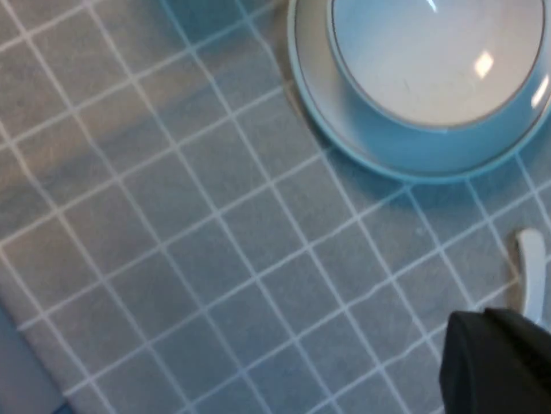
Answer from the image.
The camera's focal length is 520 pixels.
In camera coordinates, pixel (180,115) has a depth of 317 millimeters.
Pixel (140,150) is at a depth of 315 millimeters.
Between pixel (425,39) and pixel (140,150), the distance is 190 millimeters.
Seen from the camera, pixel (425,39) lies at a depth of 329 millimeters.
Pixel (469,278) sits 352 millimeters from the camera.
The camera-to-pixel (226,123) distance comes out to 321 millimeters.
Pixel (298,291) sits 335 millimeters from the camera.
